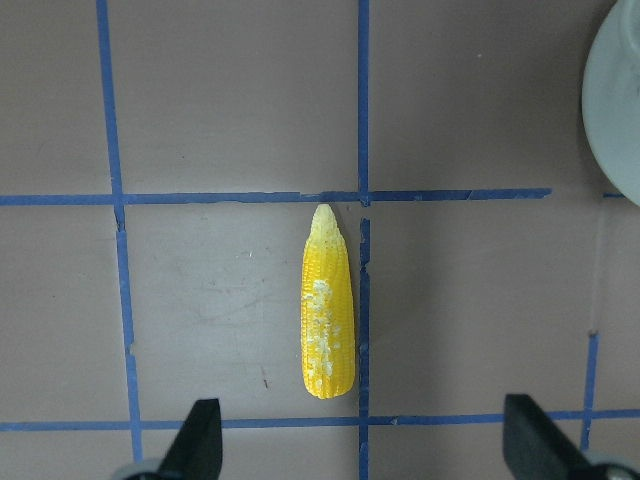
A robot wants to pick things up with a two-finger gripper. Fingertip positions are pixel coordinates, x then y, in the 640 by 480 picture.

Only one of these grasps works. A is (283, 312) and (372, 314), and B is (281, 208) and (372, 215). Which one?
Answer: A

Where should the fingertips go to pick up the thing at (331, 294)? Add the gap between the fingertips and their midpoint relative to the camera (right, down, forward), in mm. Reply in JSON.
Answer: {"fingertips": [[290, 301], [362, 299]], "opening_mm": 66, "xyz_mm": [3, 54, 424]}

